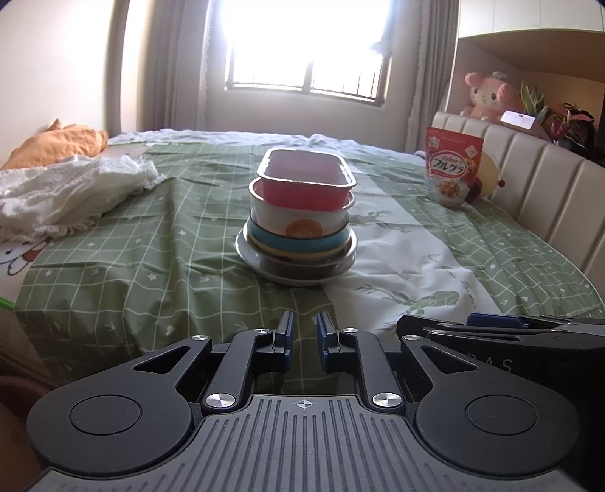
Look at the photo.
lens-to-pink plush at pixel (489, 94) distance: 123.4 centimetres.
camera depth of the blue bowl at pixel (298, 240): 36.2 centimetres.
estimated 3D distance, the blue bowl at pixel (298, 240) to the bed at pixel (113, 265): 28.7 centimetres.
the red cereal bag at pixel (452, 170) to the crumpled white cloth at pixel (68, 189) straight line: 108.0 centimetres.
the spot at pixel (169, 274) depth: 37.6 centimetres.
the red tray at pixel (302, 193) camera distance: 32.6 centimetres.
